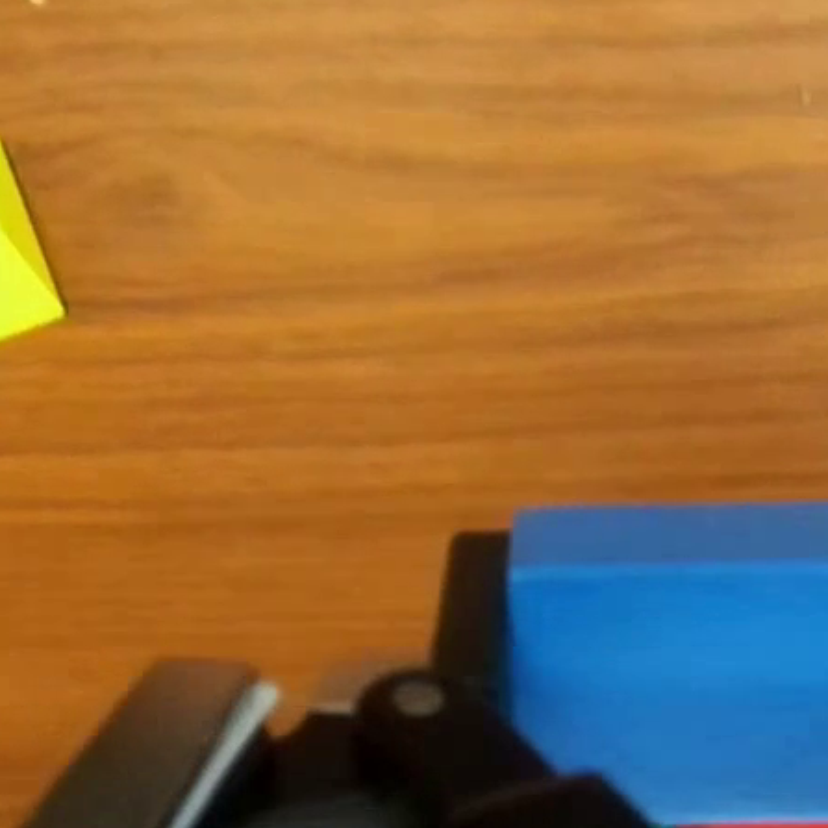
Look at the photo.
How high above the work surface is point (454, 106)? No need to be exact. It's 0 centimeters up.
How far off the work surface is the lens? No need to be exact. It's 30 centimeters up.
